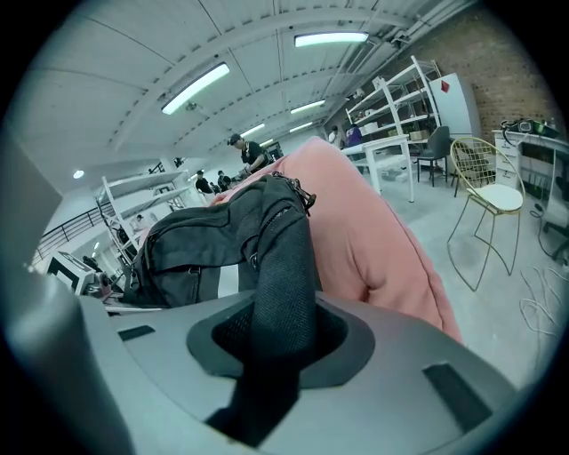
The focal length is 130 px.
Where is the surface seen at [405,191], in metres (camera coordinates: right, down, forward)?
(1.808, -0.509, 1.565)

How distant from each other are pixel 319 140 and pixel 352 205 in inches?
7.22

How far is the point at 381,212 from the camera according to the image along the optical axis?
0.168m

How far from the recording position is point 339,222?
20.4 centimetres

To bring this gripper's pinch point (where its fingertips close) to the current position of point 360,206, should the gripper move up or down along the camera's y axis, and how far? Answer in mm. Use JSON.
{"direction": "up", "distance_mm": 82}

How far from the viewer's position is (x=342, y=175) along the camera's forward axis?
21.3 cm

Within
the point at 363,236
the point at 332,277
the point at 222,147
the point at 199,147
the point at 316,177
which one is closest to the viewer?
the point at 363,236

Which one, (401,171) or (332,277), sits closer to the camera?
(332,277)

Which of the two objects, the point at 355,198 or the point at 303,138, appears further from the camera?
the point at 303,138

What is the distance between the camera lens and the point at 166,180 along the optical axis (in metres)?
2.564

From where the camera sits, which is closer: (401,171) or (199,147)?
(401,171)

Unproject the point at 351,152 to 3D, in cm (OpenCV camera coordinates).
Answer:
(78.5, -85.5, 135.8)

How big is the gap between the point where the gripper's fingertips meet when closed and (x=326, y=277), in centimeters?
13.7

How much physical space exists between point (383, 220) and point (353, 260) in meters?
0.073

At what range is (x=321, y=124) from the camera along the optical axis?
16.836 ft

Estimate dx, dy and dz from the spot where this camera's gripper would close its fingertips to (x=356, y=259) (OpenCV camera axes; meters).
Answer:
(0.113, -0.004, 0.075)

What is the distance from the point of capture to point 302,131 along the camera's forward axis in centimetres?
519.2

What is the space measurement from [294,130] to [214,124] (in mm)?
3417

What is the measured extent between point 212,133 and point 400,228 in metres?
5.302

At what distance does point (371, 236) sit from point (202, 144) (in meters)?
5.727

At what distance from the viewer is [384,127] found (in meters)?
2.400

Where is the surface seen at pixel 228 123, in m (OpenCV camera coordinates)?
(-1.764, -3.276, 3.494)

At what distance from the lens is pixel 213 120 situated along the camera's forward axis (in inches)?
115.65

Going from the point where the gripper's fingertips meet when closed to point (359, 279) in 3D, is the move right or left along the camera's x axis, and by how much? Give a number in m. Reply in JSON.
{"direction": "right", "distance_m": 0.120}

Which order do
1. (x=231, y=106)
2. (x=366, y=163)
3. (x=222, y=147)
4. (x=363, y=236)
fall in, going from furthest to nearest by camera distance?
(x=222, y=147), (x=231, y=106), (x=366, y=163), (x=363, y=236)

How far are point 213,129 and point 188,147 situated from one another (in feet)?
3.846

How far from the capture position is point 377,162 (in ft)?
3.895
